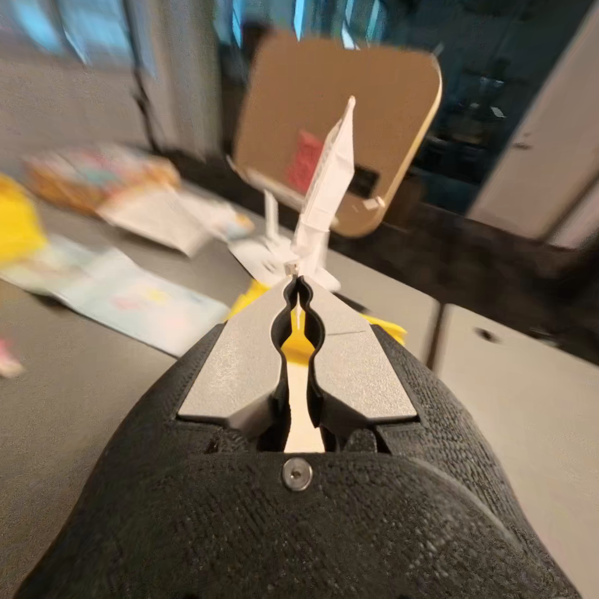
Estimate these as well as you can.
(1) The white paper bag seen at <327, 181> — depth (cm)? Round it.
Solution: 13 cm
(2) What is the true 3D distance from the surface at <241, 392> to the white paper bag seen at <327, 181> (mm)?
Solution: 112 mm
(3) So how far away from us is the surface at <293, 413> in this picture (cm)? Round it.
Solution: 33 cm
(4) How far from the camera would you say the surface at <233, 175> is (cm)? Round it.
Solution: 301 cm
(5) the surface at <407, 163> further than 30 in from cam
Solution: No
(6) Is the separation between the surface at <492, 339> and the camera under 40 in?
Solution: Yes
